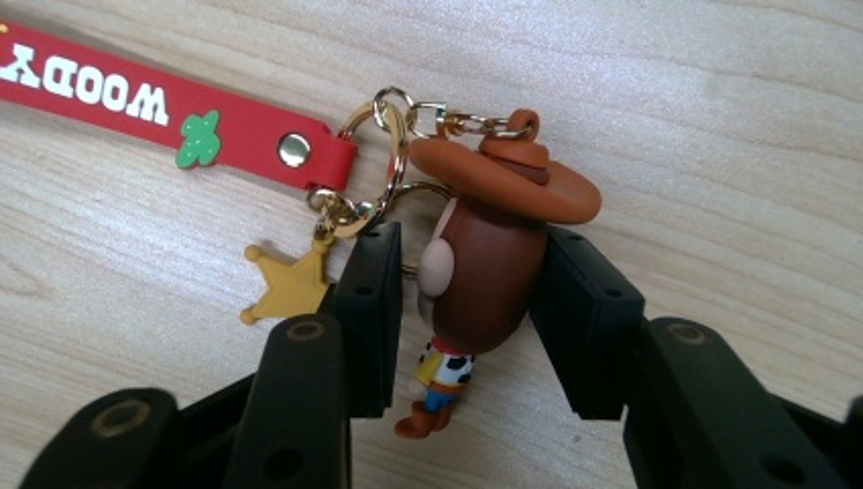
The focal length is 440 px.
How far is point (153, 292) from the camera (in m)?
0.112
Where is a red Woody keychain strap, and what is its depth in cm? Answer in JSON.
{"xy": [64, 78], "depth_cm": 9.7}
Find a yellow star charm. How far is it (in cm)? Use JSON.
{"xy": [298, 284], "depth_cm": 11.0}
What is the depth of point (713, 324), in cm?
11.6
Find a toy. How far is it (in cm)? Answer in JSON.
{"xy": [520, 192], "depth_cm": 7.2}
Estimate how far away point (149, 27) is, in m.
0.104
